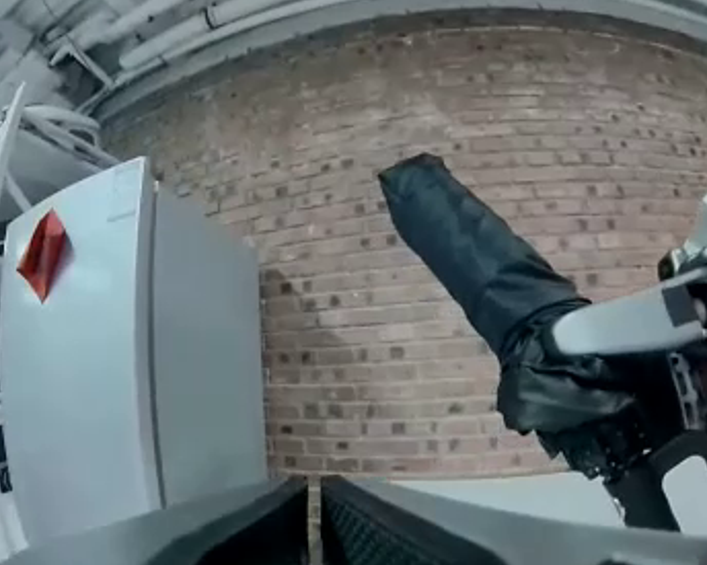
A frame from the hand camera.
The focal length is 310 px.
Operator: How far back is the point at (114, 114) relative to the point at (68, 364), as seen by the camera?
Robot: 95.0 centimeters.
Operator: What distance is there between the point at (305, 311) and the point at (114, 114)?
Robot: 161.9 centimeters.
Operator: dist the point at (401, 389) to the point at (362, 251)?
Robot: 44.6 centimeters.
